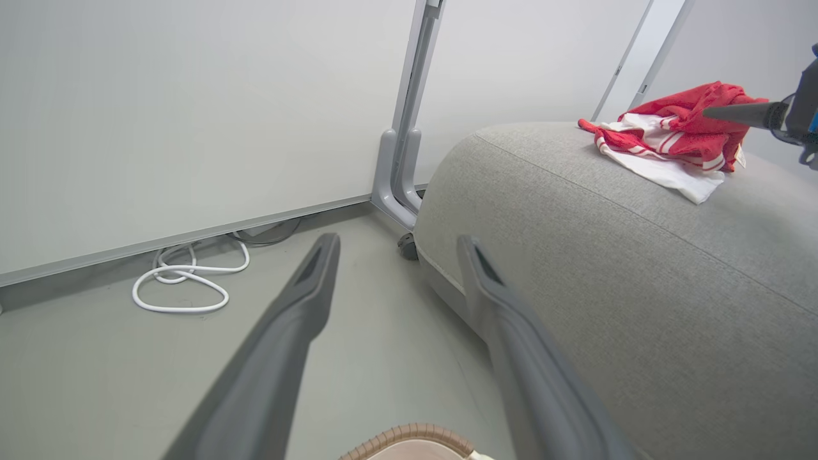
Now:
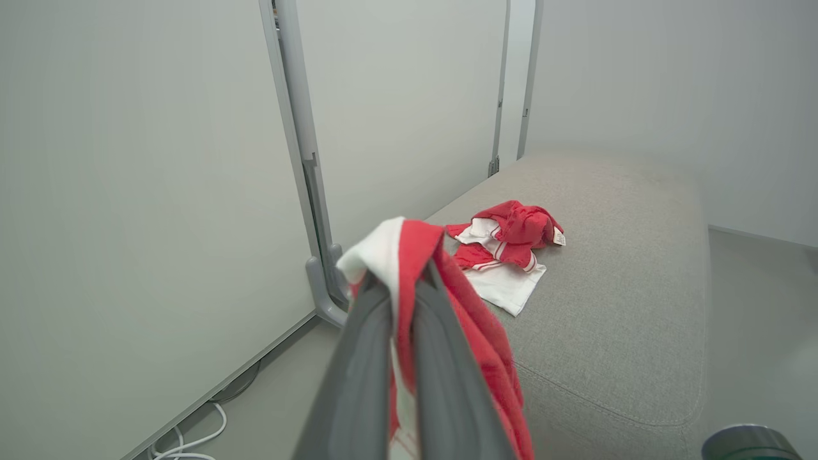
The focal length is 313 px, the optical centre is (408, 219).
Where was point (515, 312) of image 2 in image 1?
[698, 199]
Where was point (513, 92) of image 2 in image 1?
[636, 63]
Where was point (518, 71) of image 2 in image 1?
[651, 40]
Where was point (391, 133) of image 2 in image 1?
[516, 31]
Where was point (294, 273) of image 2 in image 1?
[367, 141]
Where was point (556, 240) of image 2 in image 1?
[737, 156]
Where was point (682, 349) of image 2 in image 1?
out of view
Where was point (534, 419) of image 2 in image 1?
[711, 325]
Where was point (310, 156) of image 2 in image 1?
[436, 3]
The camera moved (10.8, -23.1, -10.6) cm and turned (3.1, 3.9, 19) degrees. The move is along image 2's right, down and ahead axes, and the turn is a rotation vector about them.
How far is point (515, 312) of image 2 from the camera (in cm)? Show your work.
Same point in image 1: (698, 199)
Lens distortion: too large to triangulate
Depth by eye: about 44.3 cm
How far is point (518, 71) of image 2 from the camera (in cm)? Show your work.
Same point in image 1: (651, 40)
Lens distortion: too large to triangulate
Depth by eye: about 138.4 cm
